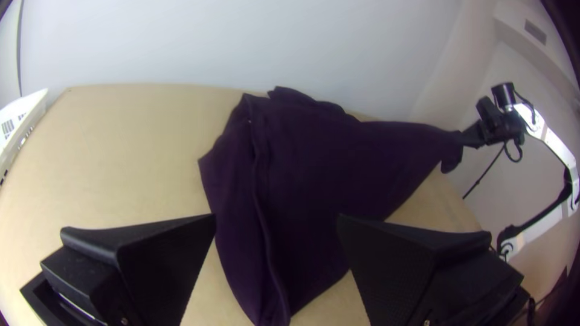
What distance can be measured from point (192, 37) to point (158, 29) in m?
0.102

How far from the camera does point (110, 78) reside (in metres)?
0.430

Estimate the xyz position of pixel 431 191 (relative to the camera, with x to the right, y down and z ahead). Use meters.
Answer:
(0.454, 0.070, 0.478)

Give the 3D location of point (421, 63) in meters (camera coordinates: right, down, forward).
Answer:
(0.753, -0.536, 0.778)

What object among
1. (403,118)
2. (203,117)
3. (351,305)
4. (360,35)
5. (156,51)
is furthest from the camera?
(403,118)

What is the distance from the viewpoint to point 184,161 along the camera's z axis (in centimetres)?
27.1

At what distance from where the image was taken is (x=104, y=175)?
0.664 feet

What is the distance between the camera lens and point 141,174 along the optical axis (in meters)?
0.229

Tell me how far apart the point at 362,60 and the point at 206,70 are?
22.55 inches

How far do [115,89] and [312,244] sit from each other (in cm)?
49.6

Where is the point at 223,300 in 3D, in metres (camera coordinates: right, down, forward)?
(-0.048, 0.124, 0.160)

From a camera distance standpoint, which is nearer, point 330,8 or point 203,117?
point 203,117

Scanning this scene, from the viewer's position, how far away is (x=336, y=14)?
1.719 ft

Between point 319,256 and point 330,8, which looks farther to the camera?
point 330,8

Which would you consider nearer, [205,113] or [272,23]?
[205,113]

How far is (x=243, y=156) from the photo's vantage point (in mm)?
284

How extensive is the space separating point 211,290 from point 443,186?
741mm

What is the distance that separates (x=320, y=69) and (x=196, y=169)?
59.2 cm

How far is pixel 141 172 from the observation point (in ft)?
0.756

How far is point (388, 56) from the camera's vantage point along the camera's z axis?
0.700m

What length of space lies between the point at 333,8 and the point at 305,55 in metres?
0.198

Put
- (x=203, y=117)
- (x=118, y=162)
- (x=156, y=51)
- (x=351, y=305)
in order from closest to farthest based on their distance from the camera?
(x=351, y=305) < (x=118, y=162) < (x=203, y=117) < (x=156, y=51)

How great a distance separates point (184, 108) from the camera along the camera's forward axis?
36.8 centimetres
